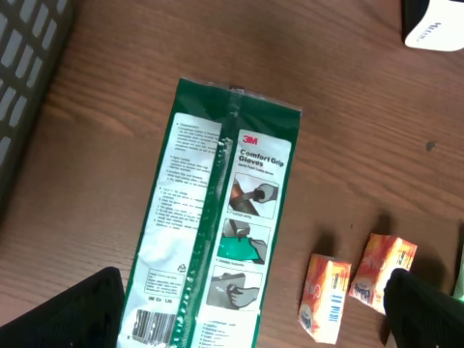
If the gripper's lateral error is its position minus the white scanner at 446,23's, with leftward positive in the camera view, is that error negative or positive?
Positive

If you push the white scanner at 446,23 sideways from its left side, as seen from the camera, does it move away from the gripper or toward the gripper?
Away from the gripper

